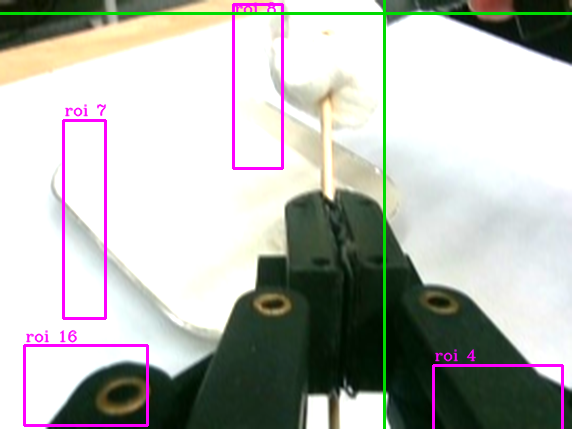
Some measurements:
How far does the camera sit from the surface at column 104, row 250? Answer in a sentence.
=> The depth is 21.3 cm.
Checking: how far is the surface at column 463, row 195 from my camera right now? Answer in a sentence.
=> Its depth is about 29.4 cm.
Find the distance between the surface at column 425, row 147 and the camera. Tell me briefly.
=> Roughly 33.1 cm.
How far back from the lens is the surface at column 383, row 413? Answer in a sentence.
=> Its depth is about 18.8 cm.
